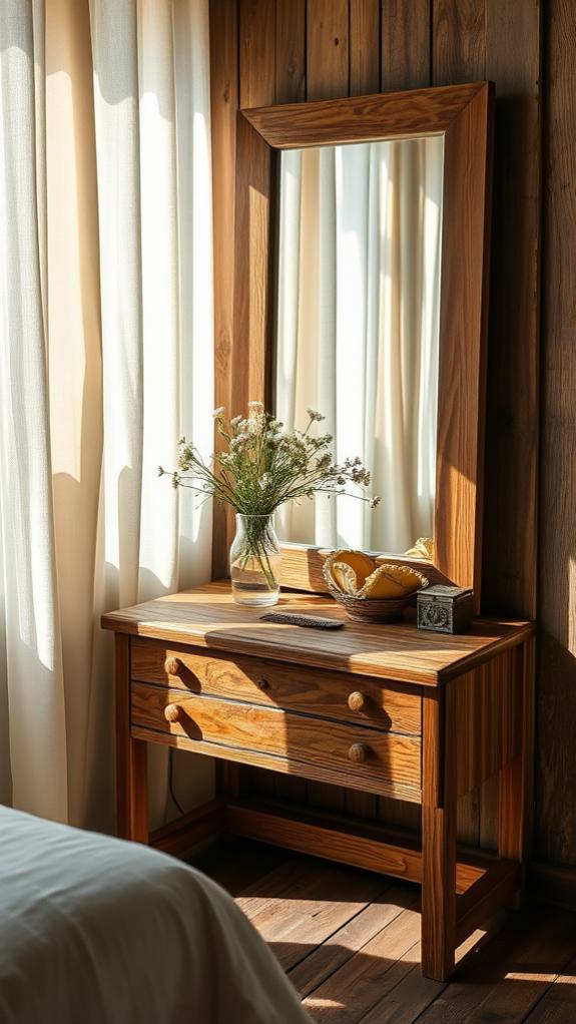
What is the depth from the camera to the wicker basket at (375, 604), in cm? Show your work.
Opposite edges: (327, 584), (427, 582)
Physical span across the view ≈ 23.0 cm
Span in pixels = sqrt((427 - 327)^2 + (584 - 582)^2) = 100 px
Focal length ≈ 1120 px
Distance from the camera = focal length * physical span / span in pixels = 1120 * 23.0 / 100 = 257.6 cm
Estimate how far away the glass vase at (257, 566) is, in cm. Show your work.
Opposite edges: (254, 517), (254, 607)
Physical span across the view ≈ 21.7 cm
Span in pixels = 607 - 517 = 90 px
Distance from the camera = focal length * physical span / span in pixels = 1120 * 21.7 / 90 = 270.0 cm
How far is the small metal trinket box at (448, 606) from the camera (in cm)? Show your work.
Opposite edges: (416, 609), (473, 609)
Physical span across the view ≈ 12.9 cm
Span in pixels = 473 - 416 = 57 px
Distance from the camera = focal length * physical span / span in pixels = 1120 * 12.9 / 57 = 253.5 cm
